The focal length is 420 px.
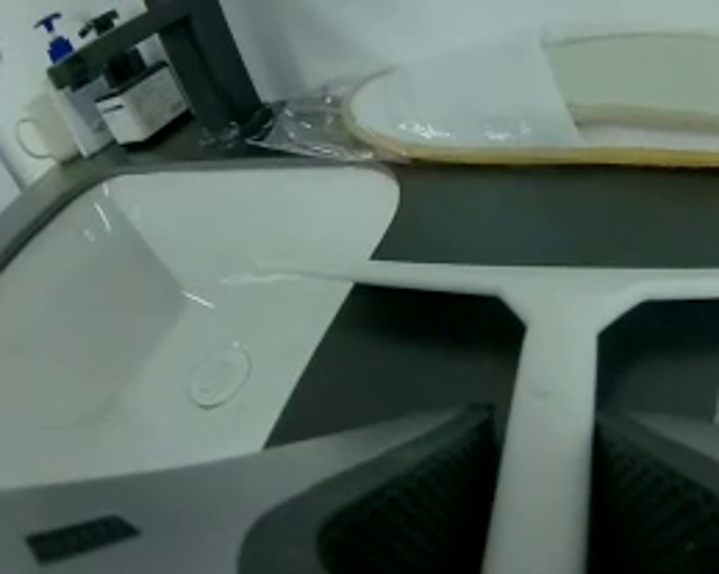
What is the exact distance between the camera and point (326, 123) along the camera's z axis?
30.9cm

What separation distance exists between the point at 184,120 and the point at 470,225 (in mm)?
421

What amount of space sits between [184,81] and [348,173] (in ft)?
0.63

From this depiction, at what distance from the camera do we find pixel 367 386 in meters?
0.15

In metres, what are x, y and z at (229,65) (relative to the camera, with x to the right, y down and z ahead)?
(-0.123, -0.180, 0.347)

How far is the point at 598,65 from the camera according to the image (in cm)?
18.7

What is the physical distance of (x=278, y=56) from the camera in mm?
373

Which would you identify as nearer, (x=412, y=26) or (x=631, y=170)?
(x=631, y=170)

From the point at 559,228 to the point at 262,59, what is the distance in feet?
1.12

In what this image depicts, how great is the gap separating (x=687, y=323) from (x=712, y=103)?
12.2 centimetres

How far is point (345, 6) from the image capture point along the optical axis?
0.991 feet

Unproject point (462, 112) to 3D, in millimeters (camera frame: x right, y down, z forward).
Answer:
(54, -99, 222)

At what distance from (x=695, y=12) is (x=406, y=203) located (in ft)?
0.76

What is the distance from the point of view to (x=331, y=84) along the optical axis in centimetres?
36.5

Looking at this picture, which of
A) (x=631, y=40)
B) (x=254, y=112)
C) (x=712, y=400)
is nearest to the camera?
(x=712, y=400)

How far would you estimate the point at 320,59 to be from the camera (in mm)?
352

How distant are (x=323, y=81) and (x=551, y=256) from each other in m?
0.29

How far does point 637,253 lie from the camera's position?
0.475ft

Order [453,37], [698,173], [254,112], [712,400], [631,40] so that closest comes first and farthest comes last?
1. [712,400]
2. [698,173]
3. [631,40]
4. [453,37]
5. [254,112]

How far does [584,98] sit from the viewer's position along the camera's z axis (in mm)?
173

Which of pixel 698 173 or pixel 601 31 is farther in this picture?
pixel 601 31

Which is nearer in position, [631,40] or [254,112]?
[631,40]

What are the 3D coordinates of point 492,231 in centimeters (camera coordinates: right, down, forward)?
(6.0, -2.5, 18.6)
